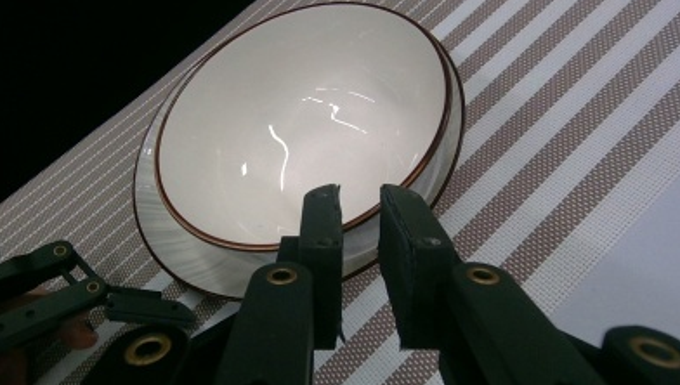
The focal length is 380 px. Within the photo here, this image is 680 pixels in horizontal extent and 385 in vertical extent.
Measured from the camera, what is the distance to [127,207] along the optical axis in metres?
0.242

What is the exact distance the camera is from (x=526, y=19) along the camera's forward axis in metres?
0.223

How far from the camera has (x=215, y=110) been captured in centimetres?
19.3

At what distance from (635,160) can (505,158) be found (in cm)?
5.3

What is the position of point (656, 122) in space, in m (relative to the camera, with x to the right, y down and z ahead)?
(0.143, -0.032, 0.175)

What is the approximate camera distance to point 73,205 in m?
0.257

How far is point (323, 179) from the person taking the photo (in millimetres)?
204

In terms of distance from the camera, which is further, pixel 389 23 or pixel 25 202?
pixel 25 202

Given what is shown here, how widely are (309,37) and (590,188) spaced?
149mm

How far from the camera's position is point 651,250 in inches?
5.97

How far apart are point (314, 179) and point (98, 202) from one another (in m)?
0.159

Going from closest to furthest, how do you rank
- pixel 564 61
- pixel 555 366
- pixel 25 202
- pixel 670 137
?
pixel 555 366, pixel 670 137, pixel 564 61, pixel 25 202

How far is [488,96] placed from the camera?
0.675ft

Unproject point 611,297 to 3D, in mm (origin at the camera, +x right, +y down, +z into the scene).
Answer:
(105, 41, 148)

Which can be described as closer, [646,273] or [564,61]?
[646,273]

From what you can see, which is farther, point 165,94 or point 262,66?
point 165,94

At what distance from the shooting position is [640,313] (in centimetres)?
14.3

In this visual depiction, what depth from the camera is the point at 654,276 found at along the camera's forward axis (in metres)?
0.147

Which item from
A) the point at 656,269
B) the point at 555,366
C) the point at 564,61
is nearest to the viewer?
the point at 555,366

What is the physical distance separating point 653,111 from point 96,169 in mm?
335

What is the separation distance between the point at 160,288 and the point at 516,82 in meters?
0.224

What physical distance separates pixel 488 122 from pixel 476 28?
7.1 centimetres

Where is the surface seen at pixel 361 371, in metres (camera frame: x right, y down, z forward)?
(0.009, 0.076, 0.159)
